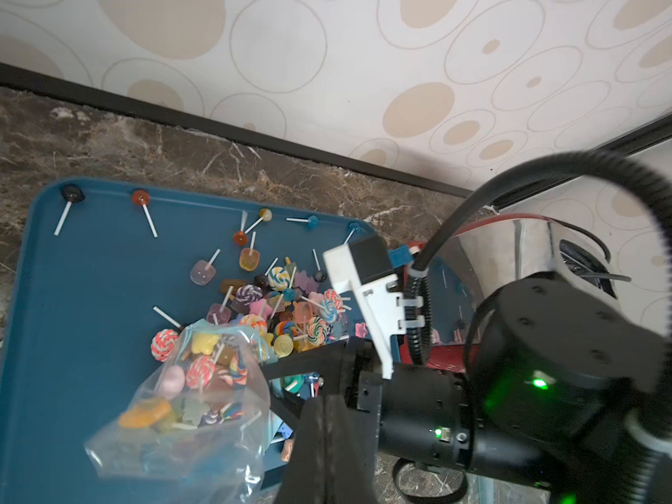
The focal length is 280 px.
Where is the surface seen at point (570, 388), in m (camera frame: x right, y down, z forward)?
(0.100, 0.055, 0.126)

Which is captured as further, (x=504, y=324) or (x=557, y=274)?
(x=557, y=274)

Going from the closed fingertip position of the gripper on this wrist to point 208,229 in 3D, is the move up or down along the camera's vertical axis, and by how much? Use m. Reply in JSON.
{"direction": "up", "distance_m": 0.073}

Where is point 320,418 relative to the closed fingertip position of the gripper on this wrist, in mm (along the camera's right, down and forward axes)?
(0, -5, -12)

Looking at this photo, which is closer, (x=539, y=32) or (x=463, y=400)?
(x=463, y=400)

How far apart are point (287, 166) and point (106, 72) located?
0.210m

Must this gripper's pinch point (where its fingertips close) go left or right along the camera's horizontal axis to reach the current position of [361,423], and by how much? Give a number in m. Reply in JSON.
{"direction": "right", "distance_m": 0.018}

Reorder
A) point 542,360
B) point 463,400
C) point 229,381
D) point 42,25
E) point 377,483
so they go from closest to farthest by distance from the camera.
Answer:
point 542,360
point 463,400
point 229,381
point 42,25
point 377,483

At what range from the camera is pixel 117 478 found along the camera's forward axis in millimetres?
206

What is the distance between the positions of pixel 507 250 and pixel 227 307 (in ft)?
1.011

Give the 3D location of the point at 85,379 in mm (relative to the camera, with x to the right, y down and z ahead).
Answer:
(-196, 93, 210)

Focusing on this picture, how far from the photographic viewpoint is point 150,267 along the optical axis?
255 mm

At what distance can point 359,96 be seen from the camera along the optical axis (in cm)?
38.0

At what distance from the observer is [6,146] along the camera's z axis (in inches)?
8.80

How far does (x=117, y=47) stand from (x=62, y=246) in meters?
0.188

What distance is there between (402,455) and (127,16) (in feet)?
1.313

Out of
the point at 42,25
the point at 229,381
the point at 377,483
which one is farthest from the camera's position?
the point at 377,483

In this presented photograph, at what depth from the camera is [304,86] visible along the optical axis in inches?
13.76

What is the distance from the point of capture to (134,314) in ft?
0.780

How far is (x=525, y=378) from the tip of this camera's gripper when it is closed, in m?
0.101

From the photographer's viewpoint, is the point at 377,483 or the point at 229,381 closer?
the point at 229,381

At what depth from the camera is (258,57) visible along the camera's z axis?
0.306m

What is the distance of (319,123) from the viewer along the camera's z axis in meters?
0.412

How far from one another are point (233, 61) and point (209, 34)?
33 millimetres

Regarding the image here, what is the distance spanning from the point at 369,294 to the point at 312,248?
0.571ft

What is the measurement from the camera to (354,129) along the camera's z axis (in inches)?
17.17

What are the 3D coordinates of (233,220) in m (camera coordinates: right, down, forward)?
(-0.116, -0.033, 0.312)
